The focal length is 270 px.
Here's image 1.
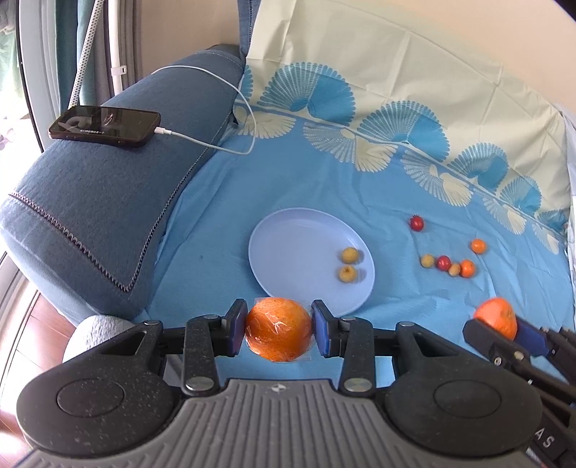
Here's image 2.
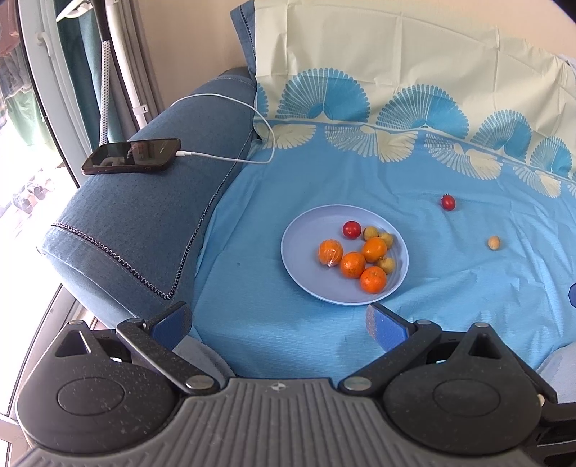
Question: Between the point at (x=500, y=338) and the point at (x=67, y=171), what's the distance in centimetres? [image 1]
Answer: approx 41.1 centimeters

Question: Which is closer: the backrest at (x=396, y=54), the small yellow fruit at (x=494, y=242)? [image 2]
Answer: The small yellow fruit, it seems.

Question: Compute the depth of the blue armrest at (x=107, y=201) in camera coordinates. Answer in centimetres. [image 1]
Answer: The depth is 24.4 centimeters.

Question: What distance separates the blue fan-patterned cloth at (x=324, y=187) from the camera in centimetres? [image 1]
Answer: It's 53.4 centimeters away.

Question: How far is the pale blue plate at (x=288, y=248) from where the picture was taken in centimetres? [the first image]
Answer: Around 41.4 centimeters.

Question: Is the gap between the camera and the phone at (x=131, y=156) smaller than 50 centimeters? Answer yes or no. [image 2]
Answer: yes

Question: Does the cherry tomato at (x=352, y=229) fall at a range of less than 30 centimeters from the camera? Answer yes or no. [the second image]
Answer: no

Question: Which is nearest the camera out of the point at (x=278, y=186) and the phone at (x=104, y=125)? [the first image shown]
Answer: The phone at (x=104, y=125) is in front.

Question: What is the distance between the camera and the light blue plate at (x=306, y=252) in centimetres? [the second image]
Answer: The depth is 40.9 centimeters.

